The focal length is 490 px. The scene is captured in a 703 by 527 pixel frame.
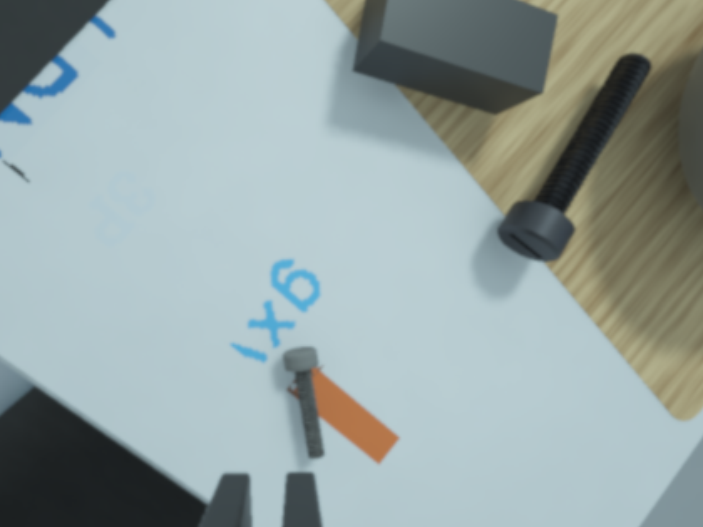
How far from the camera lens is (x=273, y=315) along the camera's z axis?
158 mm

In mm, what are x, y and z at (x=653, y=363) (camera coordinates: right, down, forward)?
(125, 43, 213)

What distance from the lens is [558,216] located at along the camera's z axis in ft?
0.549

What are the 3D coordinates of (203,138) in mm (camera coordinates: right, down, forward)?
(-47, -39, 151)

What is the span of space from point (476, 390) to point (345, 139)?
0.339 feet

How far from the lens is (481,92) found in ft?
0.555

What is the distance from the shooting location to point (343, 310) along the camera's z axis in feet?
0.547

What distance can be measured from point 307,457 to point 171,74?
0.131 meters

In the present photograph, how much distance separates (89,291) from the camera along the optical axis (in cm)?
13.9

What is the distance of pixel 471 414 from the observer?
18.4cm

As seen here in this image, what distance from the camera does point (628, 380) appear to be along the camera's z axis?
0.209m

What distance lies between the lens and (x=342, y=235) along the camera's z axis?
0.546 ft
